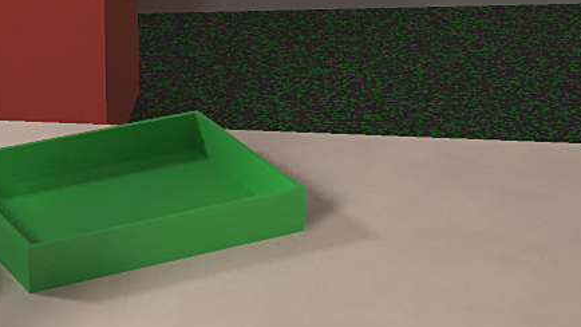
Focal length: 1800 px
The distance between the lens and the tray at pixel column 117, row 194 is 112.7 centimetres.
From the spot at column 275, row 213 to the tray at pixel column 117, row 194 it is 11.2 centimetres.
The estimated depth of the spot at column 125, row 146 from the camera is 117.0 centimetres.
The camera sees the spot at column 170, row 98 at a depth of 293.9 centimetres.
